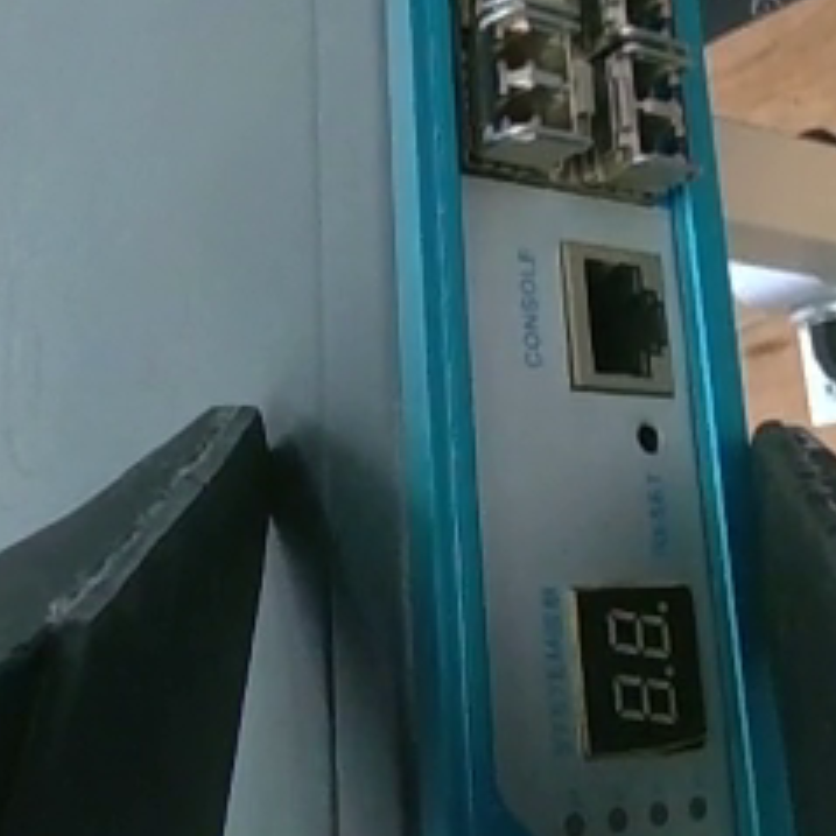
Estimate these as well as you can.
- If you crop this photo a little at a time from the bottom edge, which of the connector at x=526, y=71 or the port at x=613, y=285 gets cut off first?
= the port
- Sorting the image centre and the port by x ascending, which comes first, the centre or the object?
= the centre
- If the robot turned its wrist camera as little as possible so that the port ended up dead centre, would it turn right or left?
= right
